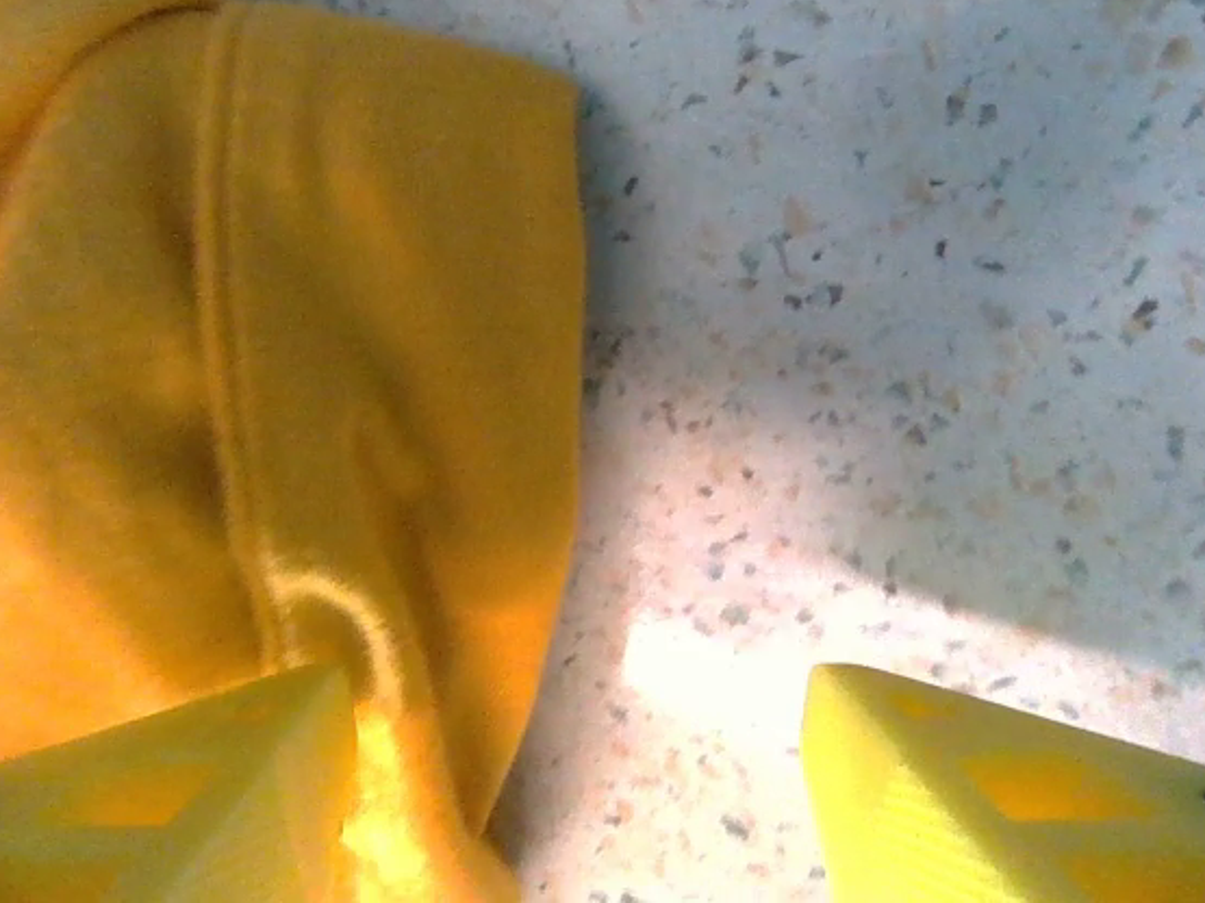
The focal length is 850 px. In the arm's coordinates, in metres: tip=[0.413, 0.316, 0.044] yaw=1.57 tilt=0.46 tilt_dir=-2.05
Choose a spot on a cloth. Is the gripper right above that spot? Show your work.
Cloth: pixel (224, 272)
Where the gripper would land: (653, 597)
Offset right in the image ≈ -0.035 m
Offset up in the image ≈ 0.047 m
Image right, in the arm's axes = (cos(yaw), sin(yaw)) = (cos(1.57), sin(1.57)) = (0.001, 1.000)
Image up, in the arm's axes = (-sin(yaw), cos(yaw)) = (-1.000, 0.001)
Move = offset right · image right + offset up · image up = -0.035 · (0.001, 1.000) + 0.047 · (-1.000, 0.001) = (-0.047, -0.035) m
Goal = tip + move = (0.413, 0.316) + (-0.047, -0.035) = (0.366, 0.281) m
Length of the move = √((-0.047)² + (-0.035)²) = 0.059 m
Lined up (within 0.02 m)? 0.059 ≥ 0.02, so no
